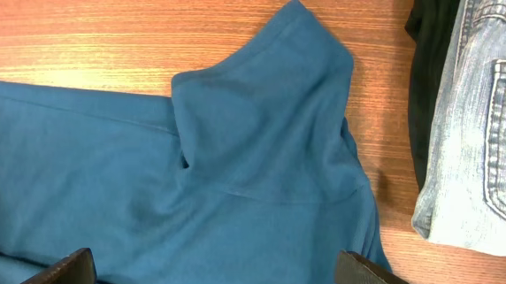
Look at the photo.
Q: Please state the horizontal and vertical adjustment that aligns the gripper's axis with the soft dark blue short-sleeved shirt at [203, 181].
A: 1.9 centimeters left, 6.9 centimeters down.
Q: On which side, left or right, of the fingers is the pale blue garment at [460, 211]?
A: Right.
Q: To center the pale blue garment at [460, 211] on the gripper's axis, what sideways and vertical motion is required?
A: 17.9 centimeters right, 5.4 centimeters down.
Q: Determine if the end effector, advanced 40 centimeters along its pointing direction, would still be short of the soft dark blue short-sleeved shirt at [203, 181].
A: No.
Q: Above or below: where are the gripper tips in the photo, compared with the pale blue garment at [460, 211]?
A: Below.
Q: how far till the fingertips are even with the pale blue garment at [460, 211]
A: 10.7 centimeters.
